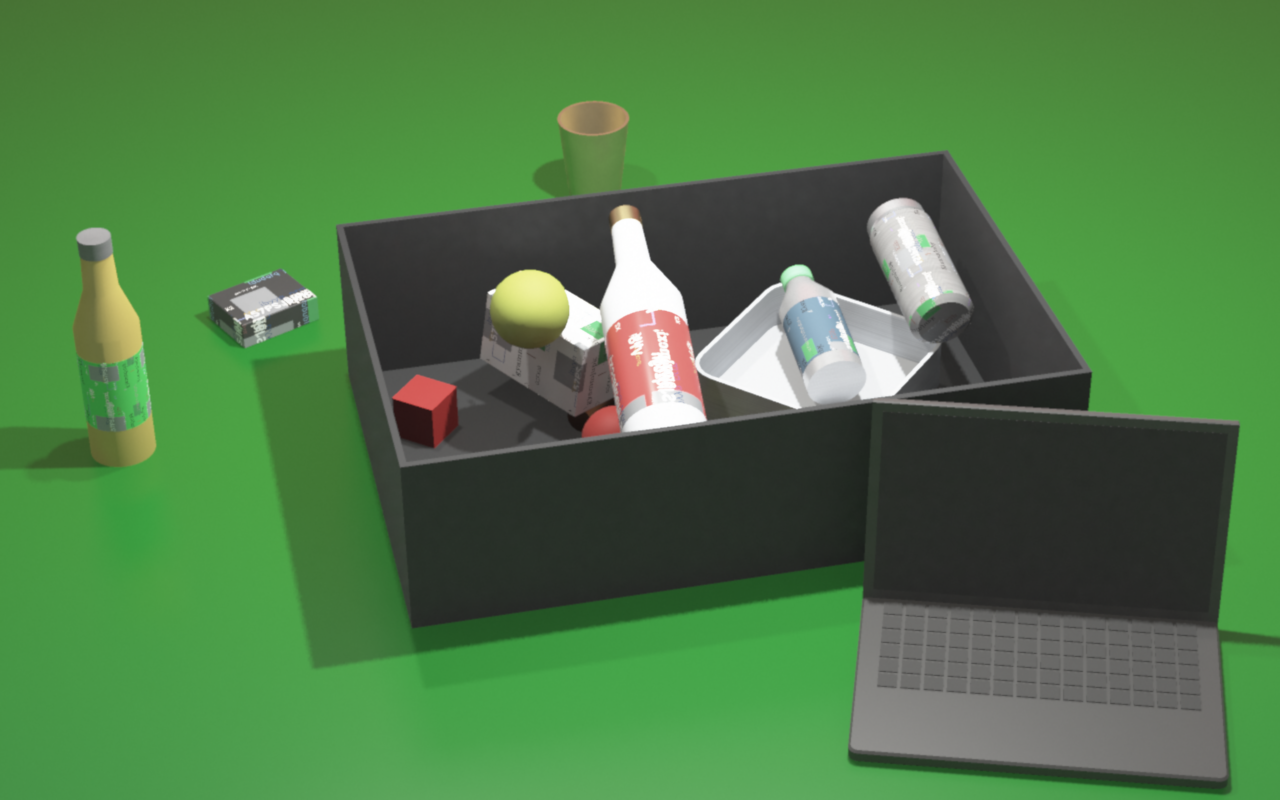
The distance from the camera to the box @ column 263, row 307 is 273cm.
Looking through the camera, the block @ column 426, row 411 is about 255cm away.
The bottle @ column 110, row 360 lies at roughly 249cm from the camera.
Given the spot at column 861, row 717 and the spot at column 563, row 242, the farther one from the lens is the spot at column 563, row 242.
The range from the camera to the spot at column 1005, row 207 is 293cm.
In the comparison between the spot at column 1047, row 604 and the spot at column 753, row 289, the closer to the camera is the spot at column 1047, row 604.
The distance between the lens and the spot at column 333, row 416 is 262cm.
